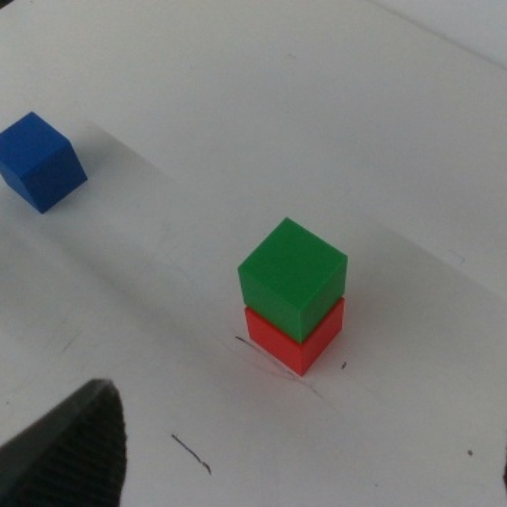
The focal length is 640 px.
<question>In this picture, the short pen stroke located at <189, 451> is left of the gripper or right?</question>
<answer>My answer: left.</answer>
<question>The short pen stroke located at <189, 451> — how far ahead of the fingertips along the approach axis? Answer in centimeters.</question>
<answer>About 26.9 centimeters along the axis.</answer>
